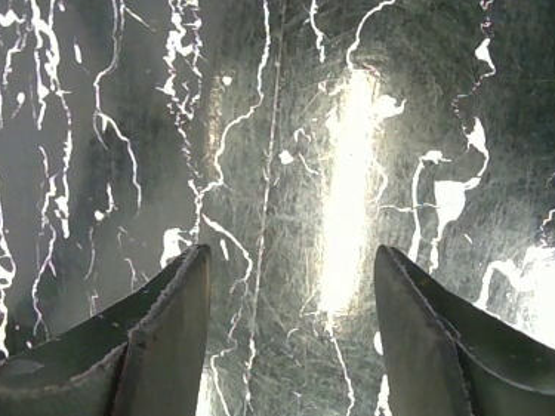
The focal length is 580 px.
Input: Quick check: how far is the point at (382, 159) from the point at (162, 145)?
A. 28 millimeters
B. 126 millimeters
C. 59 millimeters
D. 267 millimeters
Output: B.
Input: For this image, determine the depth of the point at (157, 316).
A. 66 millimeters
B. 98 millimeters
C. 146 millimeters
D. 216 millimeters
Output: B.
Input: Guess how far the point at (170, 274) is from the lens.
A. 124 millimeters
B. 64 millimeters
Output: A.
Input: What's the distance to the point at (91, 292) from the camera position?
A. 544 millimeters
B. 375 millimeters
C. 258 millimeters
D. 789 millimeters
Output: B.
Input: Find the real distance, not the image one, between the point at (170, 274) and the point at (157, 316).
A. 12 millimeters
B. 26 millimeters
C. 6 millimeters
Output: B.
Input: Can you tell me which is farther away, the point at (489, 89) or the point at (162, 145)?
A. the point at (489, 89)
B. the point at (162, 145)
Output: B.
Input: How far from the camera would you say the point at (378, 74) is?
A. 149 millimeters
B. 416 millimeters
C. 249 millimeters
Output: C.
